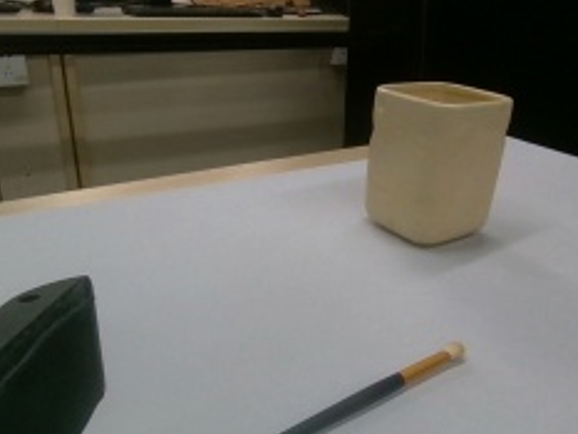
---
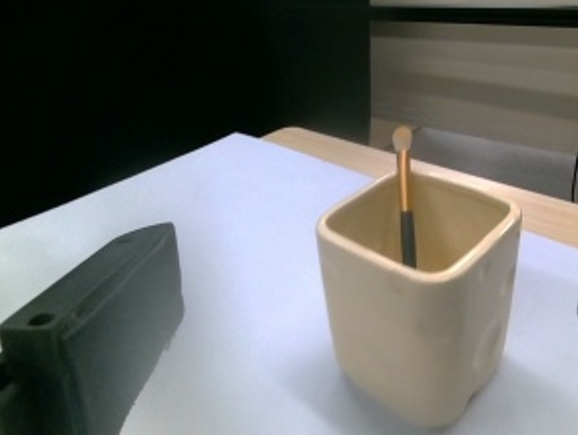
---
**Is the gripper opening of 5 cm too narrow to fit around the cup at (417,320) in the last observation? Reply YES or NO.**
YES.

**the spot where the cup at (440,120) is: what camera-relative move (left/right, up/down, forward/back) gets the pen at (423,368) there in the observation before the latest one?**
3.4 cm right; 15.2 cm up; 9.5 cm forward.

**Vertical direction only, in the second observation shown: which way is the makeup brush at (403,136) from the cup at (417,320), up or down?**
Up.

